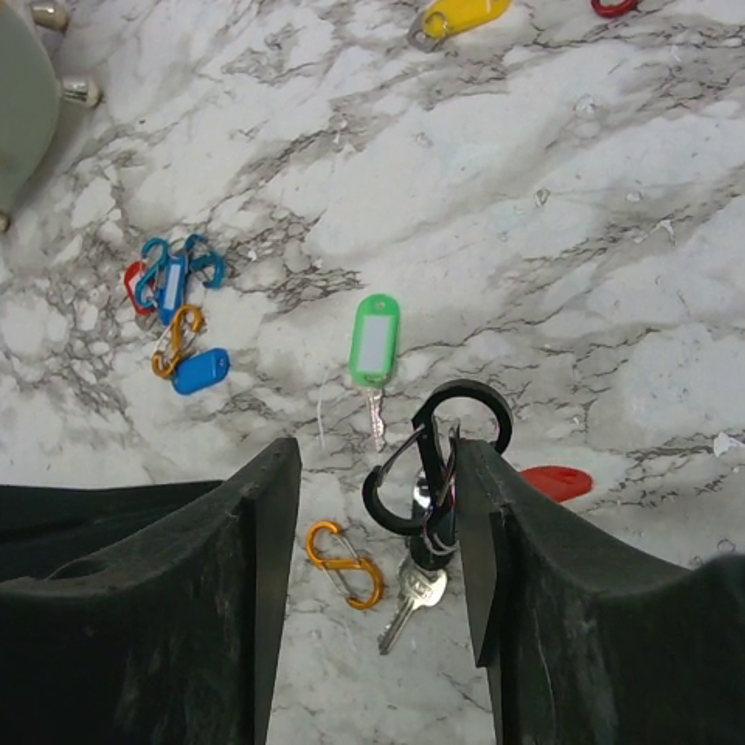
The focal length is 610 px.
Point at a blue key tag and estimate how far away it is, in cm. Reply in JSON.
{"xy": [207, 368], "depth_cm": 37.8}
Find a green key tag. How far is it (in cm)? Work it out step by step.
Position in the image: (376, 325)
Endpoints: (368, 387), (381, 294)
Span in the image = sqrt((381 - 368)^2 + (387 - 294)^2) = 94 px
Real span: about 4.9 cm
Distance from the camera = focal length * real span / span in the image = 610 * 4.9 / 94 = 31.8 cm
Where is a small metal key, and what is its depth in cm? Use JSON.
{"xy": [421, 589], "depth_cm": 28.1}
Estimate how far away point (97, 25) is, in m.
0.533
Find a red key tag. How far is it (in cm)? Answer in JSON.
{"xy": [138, 267], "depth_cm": 43.4}
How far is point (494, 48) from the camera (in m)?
0.309
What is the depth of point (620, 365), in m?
0.251
